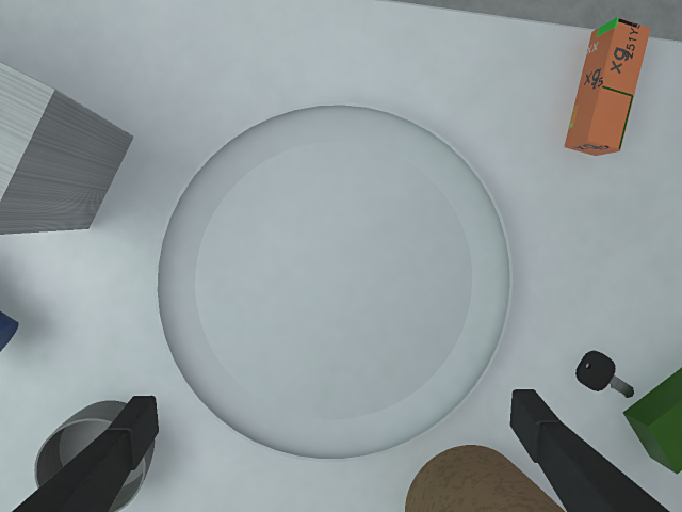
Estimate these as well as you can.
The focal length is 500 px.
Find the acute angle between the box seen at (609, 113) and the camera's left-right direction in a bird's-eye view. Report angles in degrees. 77 degrees.
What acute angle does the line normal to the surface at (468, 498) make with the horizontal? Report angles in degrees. 1 degree.
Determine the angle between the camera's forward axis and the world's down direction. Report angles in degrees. 9 degrees.
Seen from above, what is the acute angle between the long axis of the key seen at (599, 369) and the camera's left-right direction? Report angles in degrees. 32 degrees.
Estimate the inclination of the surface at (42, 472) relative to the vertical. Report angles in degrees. 2 degrees.
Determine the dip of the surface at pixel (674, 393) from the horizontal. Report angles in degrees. 90 degrees.
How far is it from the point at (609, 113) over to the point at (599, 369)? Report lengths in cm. 16.3 cm.
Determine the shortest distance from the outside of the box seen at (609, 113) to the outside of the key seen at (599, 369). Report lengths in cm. 12.7 cm.
